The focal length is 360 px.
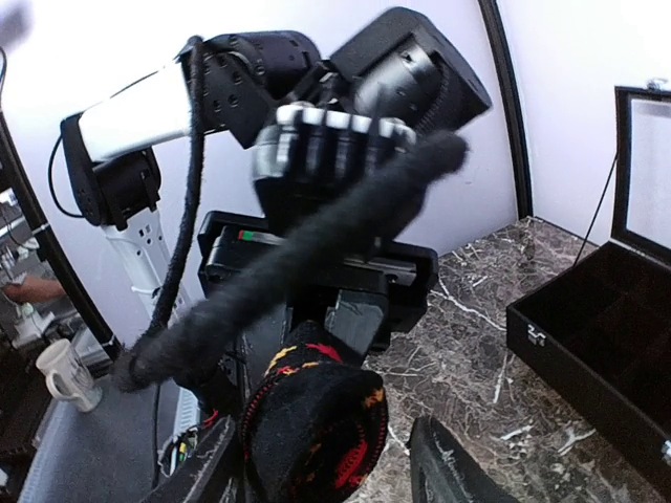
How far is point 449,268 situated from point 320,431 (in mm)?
655

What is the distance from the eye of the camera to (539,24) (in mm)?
502

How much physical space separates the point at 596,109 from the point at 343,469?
2.234ft

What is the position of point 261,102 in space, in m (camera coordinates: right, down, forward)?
(-0.032, -0.075, 0.168)

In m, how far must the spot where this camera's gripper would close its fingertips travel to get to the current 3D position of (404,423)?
0.373

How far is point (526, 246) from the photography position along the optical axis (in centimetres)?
65.8

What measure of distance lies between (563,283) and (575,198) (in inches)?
11.56

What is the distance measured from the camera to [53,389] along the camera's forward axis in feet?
1.640

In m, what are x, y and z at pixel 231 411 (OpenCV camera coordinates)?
(-0.148, 0.248, 0.511)

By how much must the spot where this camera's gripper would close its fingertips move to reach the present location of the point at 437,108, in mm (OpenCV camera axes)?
(48, -114, 49)

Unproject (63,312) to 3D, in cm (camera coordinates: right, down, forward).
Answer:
(-91.2, 21.0, 100.8)

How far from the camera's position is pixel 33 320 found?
966 mm

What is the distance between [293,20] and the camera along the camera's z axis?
21.56 inches

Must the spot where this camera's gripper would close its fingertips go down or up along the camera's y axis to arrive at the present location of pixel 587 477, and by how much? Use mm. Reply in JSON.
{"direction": "down", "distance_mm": 184}

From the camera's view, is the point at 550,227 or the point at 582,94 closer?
the point at 582,94

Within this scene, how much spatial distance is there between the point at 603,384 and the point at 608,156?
430 millimetres

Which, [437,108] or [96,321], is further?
[96,321]

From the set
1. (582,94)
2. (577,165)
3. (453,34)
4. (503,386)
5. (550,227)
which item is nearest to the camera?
(503,386)

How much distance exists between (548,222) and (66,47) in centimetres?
106.1

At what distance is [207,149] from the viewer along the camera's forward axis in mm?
605

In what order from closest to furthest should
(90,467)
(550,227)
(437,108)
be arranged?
(437,108), (90,467), (550,227)

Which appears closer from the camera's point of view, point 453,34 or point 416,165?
point 416,165

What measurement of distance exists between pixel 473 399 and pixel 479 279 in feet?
0.898

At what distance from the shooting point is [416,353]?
0.516 metres

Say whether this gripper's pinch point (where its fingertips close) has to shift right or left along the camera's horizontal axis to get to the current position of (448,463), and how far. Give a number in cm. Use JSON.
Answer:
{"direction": "right", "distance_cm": 2.7}

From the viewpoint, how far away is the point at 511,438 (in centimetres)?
33.8

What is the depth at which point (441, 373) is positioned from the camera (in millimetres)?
465
